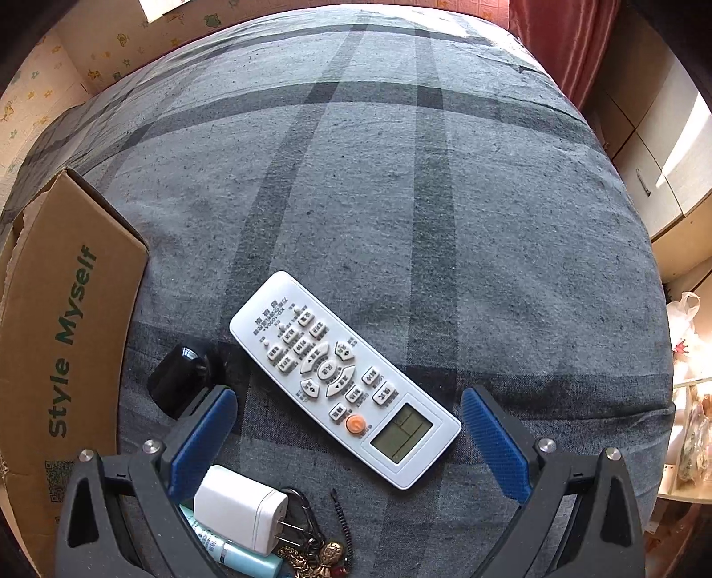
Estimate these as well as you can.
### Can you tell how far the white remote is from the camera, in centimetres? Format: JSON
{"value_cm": 13.3}

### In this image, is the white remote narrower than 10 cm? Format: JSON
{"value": true}

